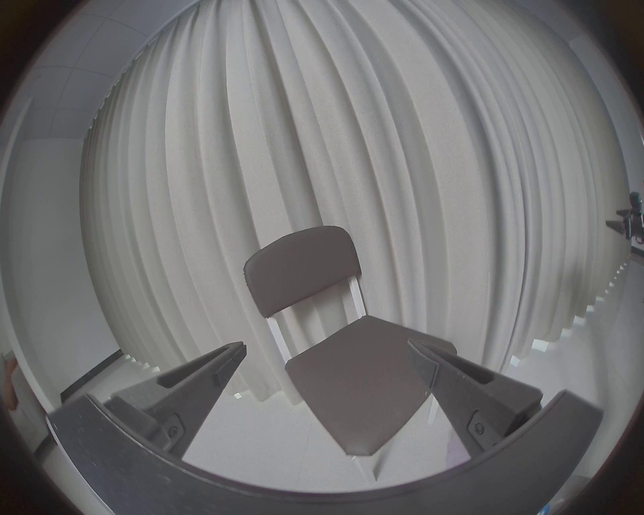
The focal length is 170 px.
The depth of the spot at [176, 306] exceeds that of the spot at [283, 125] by 207mm.
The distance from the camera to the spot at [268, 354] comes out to 642mm.
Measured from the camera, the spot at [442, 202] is 461mm away.
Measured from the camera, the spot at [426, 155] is 422mm away.
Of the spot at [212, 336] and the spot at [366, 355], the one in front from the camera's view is the spot at [366, 355].
